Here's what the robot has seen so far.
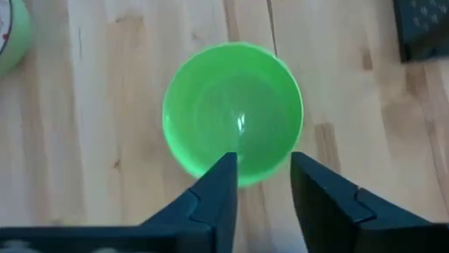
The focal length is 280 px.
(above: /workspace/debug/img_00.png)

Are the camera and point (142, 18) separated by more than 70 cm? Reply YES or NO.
NO
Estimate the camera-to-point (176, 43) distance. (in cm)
approx. 29.7 cm
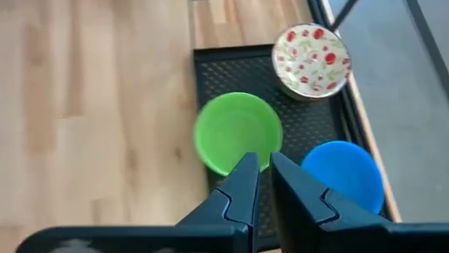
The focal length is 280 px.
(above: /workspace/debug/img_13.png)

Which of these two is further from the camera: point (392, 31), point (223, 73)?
point (392, 31)
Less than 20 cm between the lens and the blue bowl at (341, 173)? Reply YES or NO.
NO
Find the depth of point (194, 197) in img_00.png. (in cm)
approx. 7.1 cm
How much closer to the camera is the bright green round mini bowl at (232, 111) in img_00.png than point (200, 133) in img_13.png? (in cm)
12.0 cm
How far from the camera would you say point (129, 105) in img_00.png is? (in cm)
approx. 30.6 cm
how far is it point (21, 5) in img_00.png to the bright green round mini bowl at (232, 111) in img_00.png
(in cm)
approx. 23.7 cm
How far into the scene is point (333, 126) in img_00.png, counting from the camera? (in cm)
approx. 26.0 cm
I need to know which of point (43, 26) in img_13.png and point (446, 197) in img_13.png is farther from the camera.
point (446, 197) in img_13.png
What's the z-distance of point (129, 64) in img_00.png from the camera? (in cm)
approx. 30.8 cm
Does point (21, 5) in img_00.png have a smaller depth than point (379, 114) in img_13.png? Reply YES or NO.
YES
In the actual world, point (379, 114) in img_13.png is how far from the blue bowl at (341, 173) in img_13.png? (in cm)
approx. 113.9 cm
